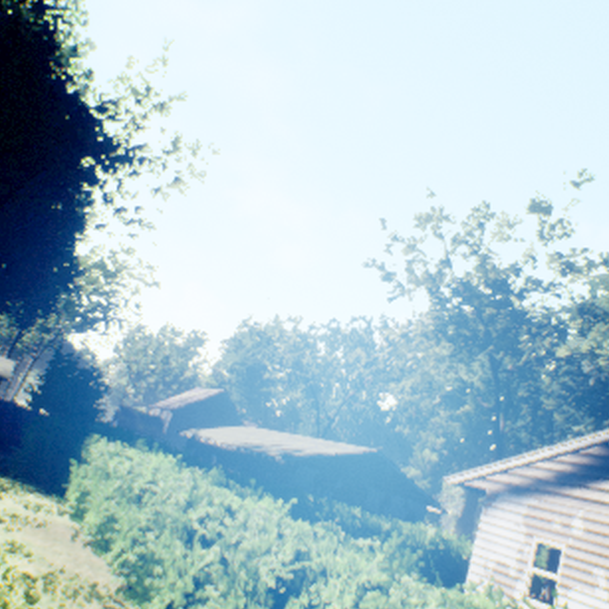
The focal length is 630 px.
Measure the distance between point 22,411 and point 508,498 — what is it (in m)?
25.4

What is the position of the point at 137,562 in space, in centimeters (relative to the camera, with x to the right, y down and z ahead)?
(-316, 498, 1242)

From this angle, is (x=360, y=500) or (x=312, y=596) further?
(x=360, y=500)

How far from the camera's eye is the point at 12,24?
1573 inches

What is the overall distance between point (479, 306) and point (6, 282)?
42.4m

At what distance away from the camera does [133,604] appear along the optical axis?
440 inches

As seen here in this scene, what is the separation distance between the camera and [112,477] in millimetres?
16981

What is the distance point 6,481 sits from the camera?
70.5 feet

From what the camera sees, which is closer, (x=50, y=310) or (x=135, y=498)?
(x=135, y=498)

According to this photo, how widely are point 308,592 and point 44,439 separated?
1851cm

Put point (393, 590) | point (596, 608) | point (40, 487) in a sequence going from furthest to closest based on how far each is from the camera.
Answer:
point (40, 487), point (596, 608), point (393, 590)

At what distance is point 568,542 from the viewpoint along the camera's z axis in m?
15.3

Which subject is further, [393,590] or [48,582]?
[48,582]

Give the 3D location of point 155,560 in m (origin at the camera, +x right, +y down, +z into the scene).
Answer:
(-2.56, 4.49, 11.26)

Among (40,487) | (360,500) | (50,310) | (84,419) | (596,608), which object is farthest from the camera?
(50,310)

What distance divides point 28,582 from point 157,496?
3.27 meters

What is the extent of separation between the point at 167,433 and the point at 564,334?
172 feet

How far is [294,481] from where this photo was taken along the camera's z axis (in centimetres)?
3663

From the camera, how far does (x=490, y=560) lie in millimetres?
17180

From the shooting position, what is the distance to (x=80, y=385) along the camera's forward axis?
33.8 meters

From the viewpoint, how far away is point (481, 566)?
17.4 m

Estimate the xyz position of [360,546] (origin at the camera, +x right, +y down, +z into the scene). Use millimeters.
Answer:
(849, 3583, 9313)

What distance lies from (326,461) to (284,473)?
2.56m
